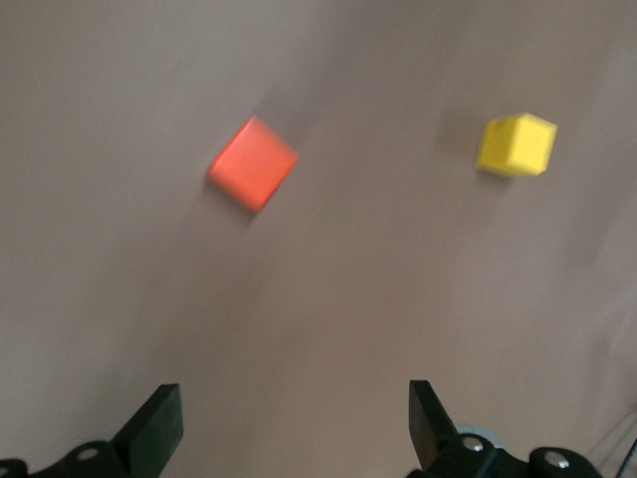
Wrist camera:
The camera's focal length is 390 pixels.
Input: Looking at this photo, what's the depth of the spot at pixel (576, 87), in cm? Digits only.
Output: 48.0
Input: Depth to the spot at pixel (264, 99), please. In cm, please. Digits only.
Output: 35.1
Input: Need the closer of the spot at pixel (492, 447) and the spot at pixel (451, 298) to the camera.
Output: spot at pixel (492, 447)
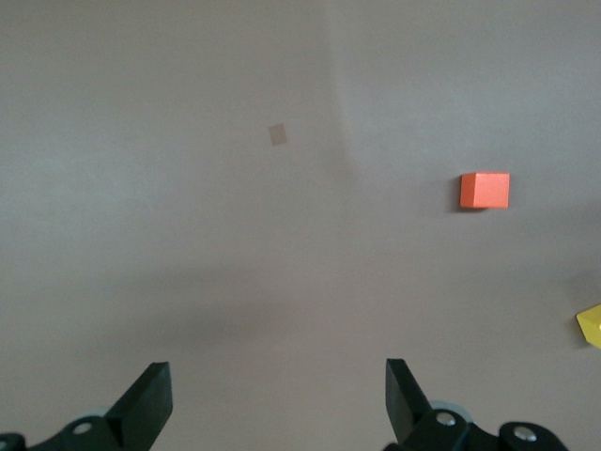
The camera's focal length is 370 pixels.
Input: Looking at this photo, what's the depth of the spot at pixel (572, 44), in cm? Digits only.
Output: 53.0
Input: Depth to the spot at pixel (313, 181), please. In cm, please. Digits only.
Output: 55.7
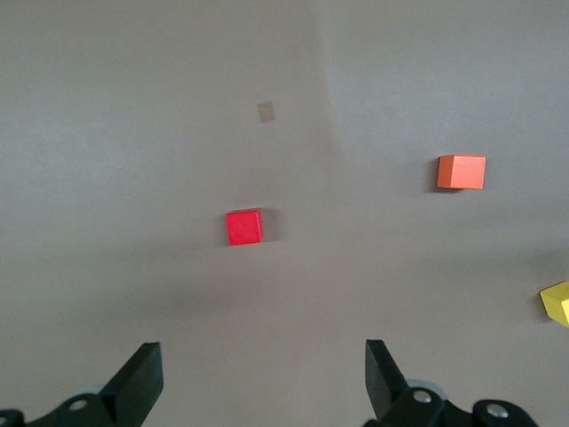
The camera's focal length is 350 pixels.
Input: Looking at this photo, what's the depth of the spot at pixel (512, 164), in cm? Digits only.
Output: 55.1
Input: Depth to the spot at pixel (307, 374), please. In cm, please. Digits only.
Output: 59.7
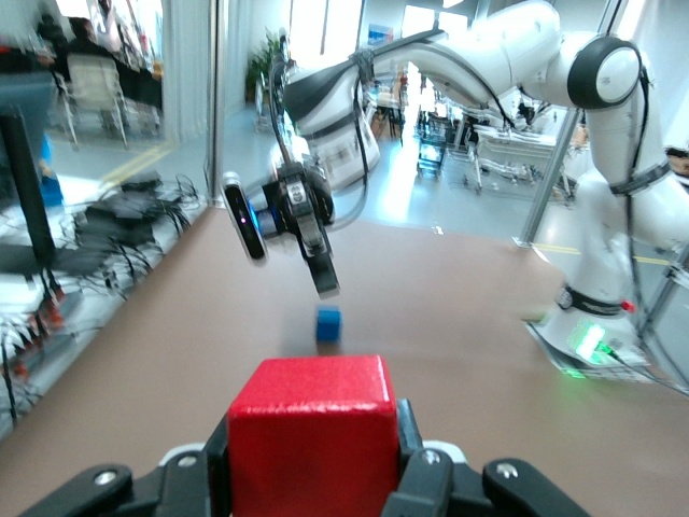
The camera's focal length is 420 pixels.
Input: Looking at this photo, what's the depth of the spot at pixel (565, 96), in cm? Digits only.
Output: 66.2
Input: Depth to the spot at pixel (580, 502), please. In cm, please. Digits only.
Output: 61.2
